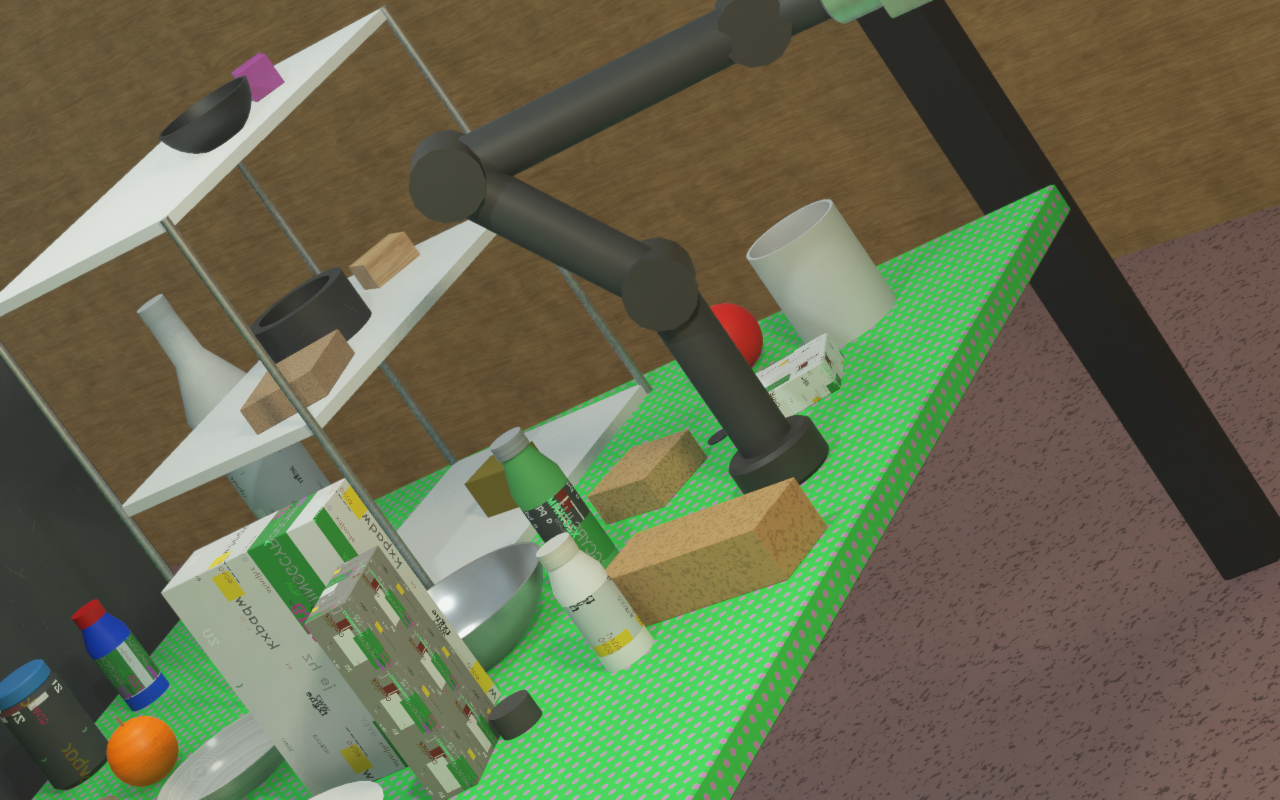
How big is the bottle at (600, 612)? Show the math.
Actual size ≈ 11.3 cm
Opposite edges: (549, 540), (635, 661)
Size in the image = √((635 − 549)² + (661 − 540)²) = 148 px
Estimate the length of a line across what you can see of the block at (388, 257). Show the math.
Actual size ≈ 6.0 cm
Opposite edges: (359, 281), (410, 240)
Size in the image = √((410 − 359)² + (281 − 240)²) = 65 px
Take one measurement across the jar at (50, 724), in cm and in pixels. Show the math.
Actual size ≈ 11.9 cm
Opposite edges: (11, 673), (90, 776)
Size in the image = √((90 − 11)² + (776 − 673)²) = 130 px
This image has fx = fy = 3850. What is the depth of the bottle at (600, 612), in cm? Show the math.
Depth = focal length × actual size ÷ size in the image = 3850 × 11.3 ÷ 148 = 294.0 cm
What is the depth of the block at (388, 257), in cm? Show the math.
Depth = focal length × actual size ÷ size in the image = 3850 × 6.0 ÷ 65 = 355.4 cm
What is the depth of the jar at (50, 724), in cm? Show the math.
Depth = focal length × actual size ÷ size in the image = 3850 × 11.9 ÷ 130 = 352.4 cm
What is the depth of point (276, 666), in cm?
301.9
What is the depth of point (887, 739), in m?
4.97
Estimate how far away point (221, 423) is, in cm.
340.4
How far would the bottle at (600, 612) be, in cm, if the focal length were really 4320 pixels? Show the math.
Depth = focal length × actual size ÷ size in the image = 4320 × 11.3 ÷ 148 = 329.8 cm
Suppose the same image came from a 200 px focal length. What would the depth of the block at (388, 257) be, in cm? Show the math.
Depth = focal length × actual size ÷ size in the image = 200 × 6.0 ÷ 65 = 18.5 cm
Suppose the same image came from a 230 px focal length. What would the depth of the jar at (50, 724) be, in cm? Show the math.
Depth = focal length × actual size ÷ size in the image = 230 × 11.9 ÷ 130 = 21.1 cm
